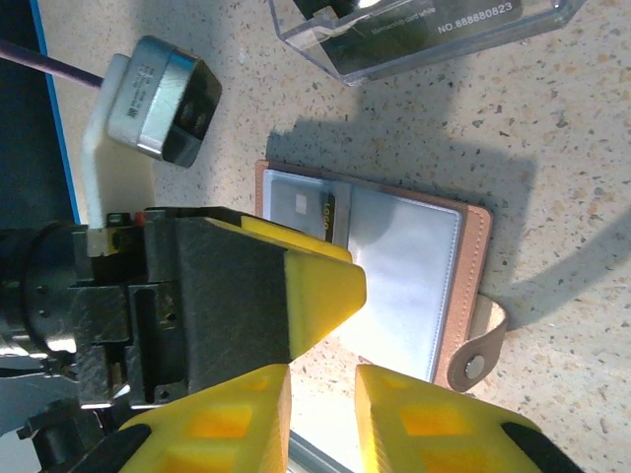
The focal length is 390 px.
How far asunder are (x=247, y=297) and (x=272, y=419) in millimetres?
58

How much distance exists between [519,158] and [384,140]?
2.59 inches

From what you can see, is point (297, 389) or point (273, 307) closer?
point (273, 307)

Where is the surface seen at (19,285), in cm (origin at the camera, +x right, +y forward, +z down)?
(-11.4, 14.7, 1.7)

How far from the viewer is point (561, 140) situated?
0.143 meters

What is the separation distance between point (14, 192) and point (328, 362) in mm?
630

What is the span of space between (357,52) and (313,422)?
0.817 ft

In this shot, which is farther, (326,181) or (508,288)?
(326,181)

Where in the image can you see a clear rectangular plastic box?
(464, 39)

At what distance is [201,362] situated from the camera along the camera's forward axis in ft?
0.396

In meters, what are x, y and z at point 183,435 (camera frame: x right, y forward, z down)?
(-0.022, 0.062, 0.032)

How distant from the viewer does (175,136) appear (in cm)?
15.3

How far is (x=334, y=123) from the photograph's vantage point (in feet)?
0.709

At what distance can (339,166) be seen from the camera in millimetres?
220

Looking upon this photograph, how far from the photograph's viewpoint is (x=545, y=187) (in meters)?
0.150

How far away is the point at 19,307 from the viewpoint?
14.6 cm

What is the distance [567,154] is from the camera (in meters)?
0.143

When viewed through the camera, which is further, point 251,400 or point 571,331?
point 571,331
